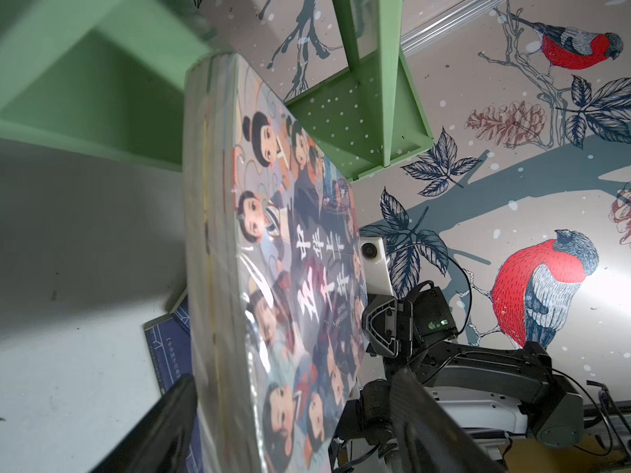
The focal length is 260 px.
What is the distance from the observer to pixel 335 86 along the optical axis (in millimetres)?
531

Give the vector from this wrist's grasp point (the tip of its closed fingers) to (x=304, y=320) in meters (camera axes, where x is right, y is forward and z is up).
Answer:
(0.003, 0.046, 0.008)

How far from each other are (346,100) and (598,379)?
2.837 feet

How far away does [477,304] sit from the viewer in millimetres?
764

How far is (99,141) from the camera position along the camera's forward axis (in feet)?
0.401

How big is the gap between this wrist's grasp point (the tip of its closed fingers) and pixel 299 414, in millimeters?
39

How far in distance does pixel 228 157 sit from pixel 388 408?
54.6 centimetres

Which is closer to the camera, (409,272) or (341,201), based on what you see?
(341,201)

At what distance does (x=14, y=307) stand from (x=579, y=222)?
987 mm

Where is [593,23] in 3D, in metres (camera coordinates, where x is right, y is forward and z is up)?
(0.651, 0.678, 0.471)

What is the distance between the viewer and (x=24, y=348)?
162mm

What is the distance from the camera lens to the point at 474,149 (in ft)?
2.459

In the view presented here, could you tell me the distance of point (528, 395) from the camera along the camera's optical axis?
0.440 meters

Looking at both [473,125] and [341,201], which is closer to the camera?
[341,201]

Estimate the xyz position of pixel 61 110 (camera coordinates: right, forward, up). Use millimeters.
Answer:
(-115, 109, 53)

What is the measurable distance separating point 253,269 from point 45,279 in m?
0.199

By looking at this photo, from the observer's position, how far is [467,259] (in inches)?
30.08

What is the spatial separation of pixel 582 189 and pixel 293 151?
84.1 cm

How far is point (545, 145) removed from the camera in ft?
2.314

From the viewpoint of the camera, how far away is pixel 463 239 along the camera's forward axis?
2.509 feet

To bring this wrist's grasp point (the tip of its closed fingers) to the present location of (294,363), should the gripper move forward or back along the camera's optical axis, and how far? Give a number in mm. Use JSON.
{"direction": "forward", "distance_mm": 29}

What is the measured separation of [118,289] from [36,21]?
0.738 feet

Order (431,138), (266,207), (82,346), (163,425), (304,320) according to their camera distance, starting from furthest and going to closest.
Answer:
(431,138), (82,346), (304,320), (266,207), (163,425)

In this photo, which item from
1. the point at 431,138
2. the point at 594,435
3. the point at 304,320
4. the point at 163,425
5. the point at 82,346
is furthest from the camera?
the point at 594,435

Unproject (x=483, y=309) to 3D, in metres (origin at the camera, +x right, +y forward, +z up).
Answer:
(0.445, 0.762, -0.182)

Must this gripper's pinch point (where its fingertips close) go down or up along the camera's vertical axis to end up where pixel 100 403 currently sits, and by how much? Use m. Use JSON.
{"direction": "down", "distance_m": 0.072}

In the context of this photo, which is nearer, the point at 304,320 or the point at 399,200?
the point at 304,320
